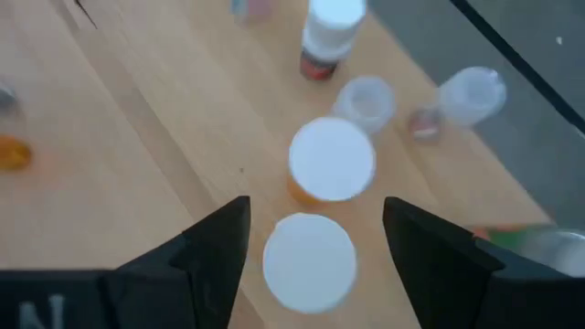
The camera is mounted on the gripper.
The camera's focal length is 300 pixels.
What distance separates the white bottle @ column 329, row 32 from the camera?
16.6 centimeters

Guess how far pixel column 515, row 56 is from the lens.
119.6 centimeters

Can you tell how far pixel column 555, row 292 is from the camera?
4.6 centimeters

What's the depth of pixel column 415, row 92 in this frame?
22.5 centimeters

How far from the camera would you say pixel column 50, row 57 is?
37.1 centimeters

